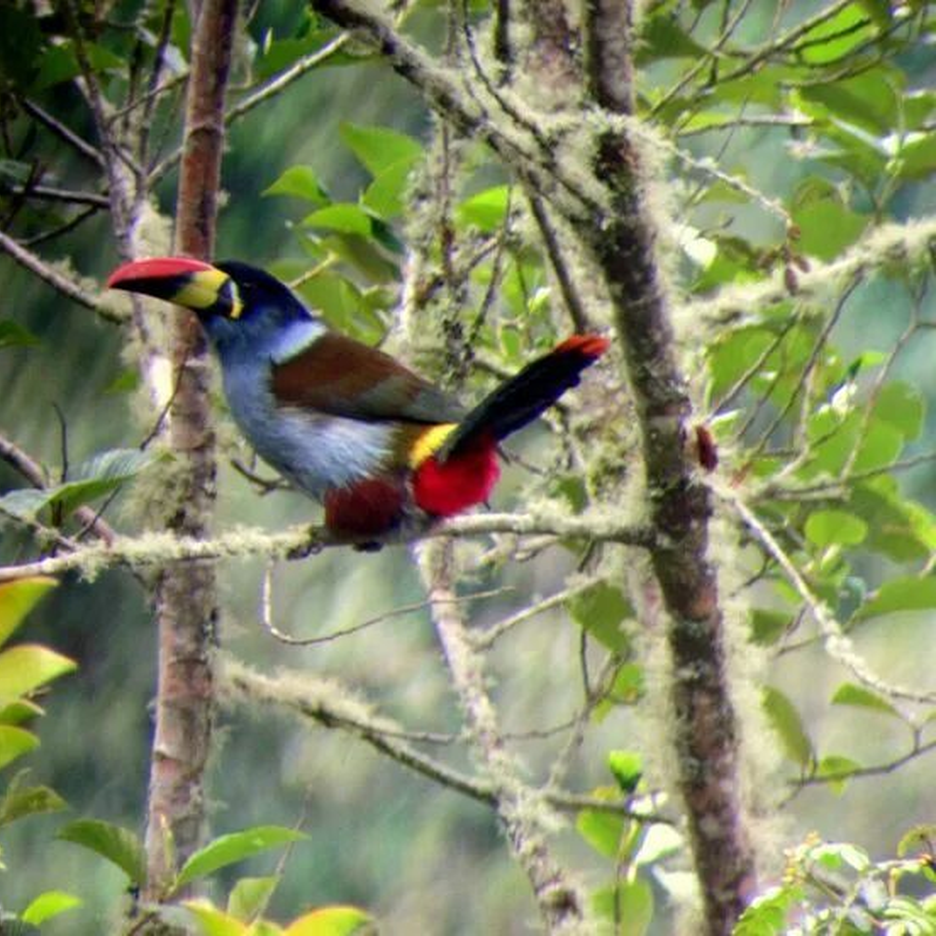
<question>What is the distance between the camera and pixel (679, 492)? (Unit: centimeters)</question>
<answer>204.2</answer>
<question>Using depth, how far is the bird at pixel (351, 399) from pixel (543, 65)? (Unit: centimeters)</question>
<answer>35.1</answer>
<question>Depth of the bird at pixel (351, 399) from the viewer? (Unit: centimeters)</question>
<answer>235.1</answer>
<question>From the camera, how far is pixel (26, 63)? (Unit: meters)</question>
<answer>2.358</answer>
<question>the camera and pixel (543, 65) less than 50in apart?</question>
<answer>nope</answer>
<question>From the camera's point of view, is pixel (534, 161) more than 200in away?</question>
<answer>nope</answer>
